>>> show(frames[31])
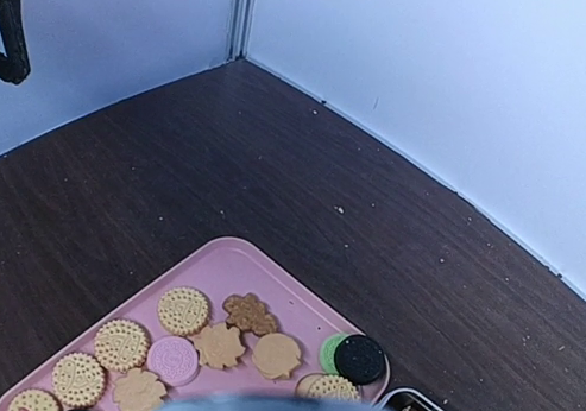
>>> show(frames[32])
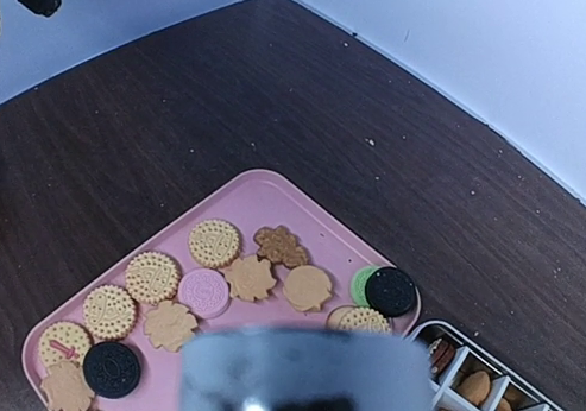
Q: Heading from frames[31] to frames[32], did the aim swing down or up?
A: down
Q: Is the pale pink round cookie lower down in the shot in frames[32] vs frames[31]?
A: no
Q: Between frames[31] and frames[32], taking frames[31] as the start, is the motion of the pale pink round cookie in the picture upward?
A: yes
